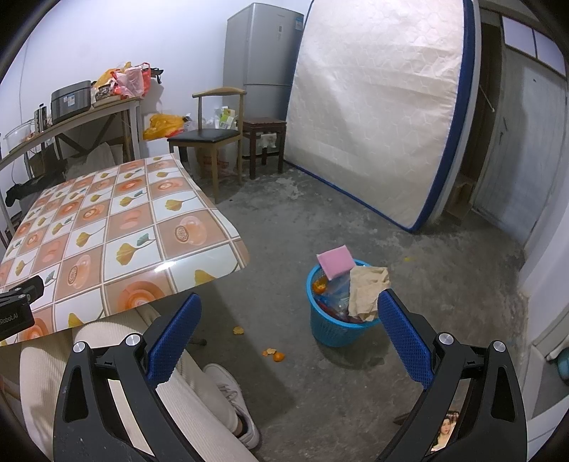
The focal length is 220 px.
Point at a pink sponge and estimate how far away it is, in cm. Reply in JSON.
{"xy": [336, 262], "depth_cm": 60.6}
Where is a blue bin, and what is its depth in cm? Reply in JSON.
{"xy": [333, 332], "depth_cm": 55.3}
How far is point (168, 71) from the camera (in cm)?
141.9
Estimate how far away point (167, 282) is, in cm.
21.9
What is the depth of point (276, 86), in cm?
174.5
